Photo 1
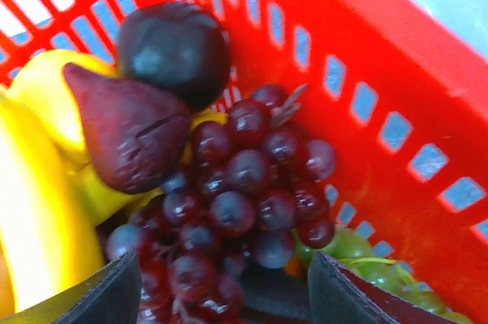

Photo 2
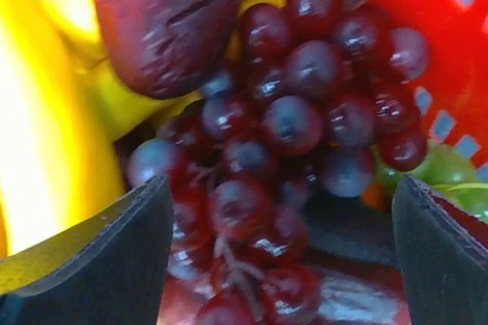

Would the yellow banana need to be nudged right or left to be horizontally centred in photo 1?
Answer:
right
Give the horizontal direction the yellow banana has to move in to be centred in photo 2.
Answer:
right
